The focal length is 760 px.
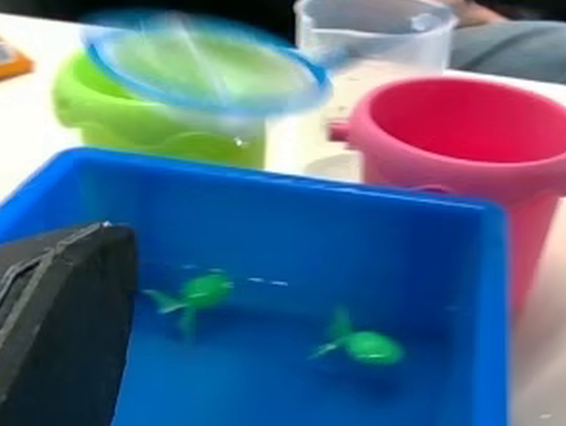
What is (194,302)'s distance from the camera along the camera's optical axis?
1.099 feet

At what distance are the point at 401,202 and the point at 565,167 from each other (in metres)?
0.072

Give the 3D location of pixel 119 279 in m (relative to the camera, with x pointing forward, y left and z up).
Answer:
(0.091, 0.019, -0.008)

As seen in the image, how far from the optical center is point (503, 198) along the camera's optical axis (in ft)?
1.018

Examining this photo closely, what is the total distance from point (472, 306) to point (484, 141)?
142mm

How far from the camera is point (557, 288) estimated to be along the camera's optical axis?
15.07 inches

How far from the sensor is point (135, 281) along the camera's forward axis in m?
0.098

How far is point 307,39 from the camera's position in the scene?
1.405ft

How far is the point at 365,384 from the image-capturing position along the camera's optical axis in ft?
0.982

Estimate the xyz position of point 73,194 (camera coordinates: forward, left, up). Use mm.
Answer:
(329, 88, 7)

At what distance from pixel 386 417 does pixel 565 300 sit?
0.142m

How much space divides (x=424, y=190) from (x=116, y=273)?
9.39 inches

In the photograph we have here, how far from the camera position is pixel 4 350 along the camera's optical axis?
64mm

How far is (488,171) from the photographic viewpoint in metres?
0.308

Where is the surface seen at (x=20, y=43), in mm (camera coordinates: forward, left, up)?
(704, 232, 148)

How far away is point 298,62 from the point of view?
400 millimetres
